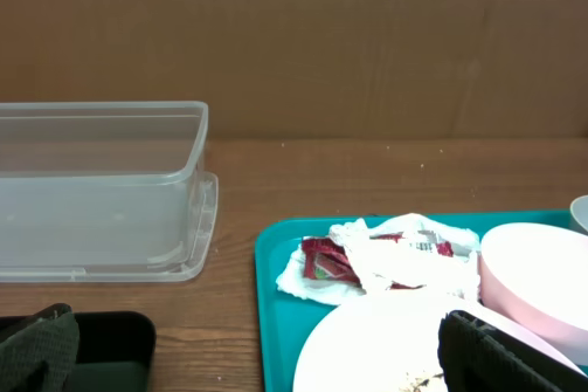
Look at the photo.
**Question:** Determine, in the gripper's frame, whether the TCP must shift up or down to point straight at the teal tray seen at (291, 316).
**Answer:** down

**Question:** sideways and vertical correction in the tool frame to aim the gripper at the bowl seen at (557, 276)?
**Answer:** right by 25 cm; down by 13 cm

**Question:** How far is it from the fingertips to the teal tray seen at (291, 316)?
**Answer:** 22 cm

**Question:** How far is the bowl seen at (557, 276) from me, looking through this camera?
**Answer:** 32 cm

